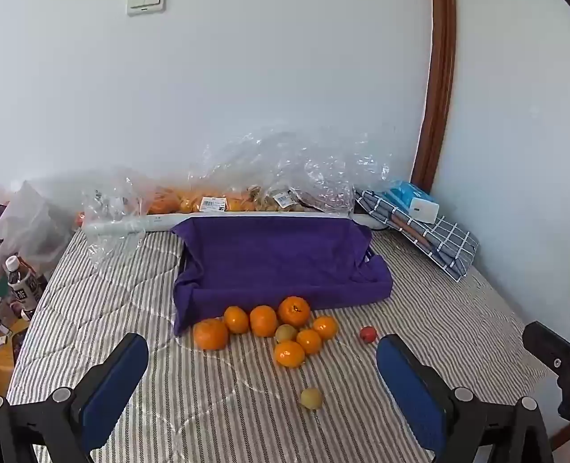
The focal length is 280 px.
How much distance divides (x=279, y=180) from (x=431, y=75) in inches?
23.48

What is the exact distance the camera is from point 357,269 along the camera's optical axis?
1.536 feet

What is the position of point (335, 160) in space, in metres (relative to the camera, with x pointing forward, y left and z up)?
(0.586, -0.112, 0.158)

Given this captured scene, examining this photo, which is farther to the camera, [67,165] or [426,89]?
[426,89]

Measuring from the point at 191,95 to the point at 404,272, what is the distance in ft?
1.929

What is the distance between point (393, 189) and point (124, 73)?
72.9cm

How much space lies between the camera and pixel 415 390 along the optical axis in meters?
0.074

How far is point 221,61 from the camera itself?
527mm

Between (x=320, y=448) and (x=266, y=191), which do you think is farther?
(x=266, y=191)

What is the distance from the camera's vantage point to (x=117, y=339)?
0.958 feet

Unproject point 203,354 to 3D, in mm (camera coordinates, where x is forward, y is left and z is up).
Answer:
(302, 99, -149)

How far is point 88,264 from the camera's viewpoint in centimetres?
40.5

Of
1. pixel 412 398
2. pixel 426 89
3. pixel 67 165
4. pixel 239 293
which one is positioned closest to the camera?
pixel 412 398

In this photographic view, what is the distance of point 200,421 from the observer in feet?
0.740

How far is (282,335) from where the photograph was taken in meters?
0.322

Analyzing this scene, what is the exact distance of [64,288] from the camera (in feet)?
1.137

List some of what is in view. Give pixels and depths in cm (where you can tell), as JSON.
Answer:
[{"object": "folded checked cloth", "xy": [433, 233]}, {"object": "small greenish fruit", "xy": [286, 332], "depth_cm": 32.4}, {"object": "purple towel", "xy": [281, 260], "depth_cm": 47.1}, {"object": "small red fruit", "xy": [368, 334], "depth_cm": 34.0}]

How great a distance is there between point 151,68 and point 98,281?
1.522ft
